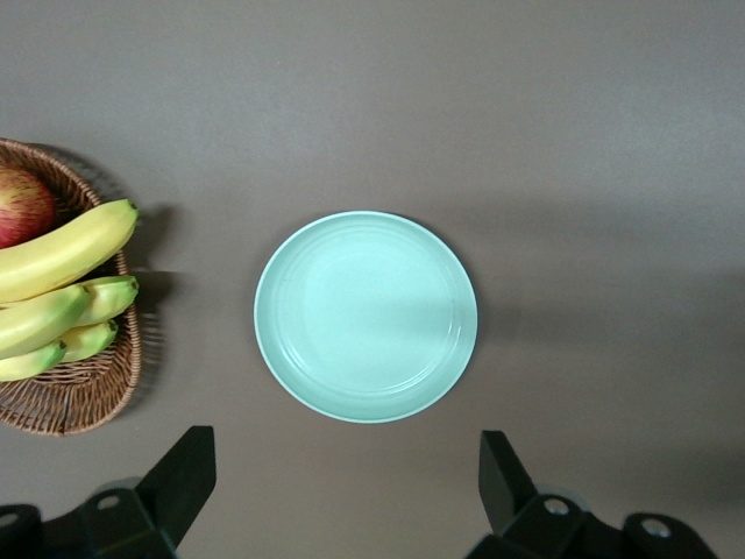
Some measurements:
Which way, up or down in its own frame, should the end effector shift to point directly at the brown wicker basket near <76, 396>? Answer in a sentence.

To aim directly at the brown wicker basket near <76, 396>, the end effector must shift, in its own frame, down.

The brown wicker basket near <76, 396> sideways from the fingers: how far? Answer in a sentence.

The arm's lateral step to align the jaws with the brown wicker basket near <76, 396> is 0.293 m to the left.

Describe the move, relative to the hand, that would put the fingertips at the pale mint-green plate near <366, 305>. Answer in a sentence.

In the end effector's own frame, reaching the pale mint-green plate near <366, 305> takes a move of 0.001 m to the right, 0.020 m up and 0.257 m forward.

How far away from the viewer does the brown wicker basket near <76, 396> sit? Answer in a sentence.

Judging by eye, the brown wicker basket near <76, 396> is 0.451 m from the camera.

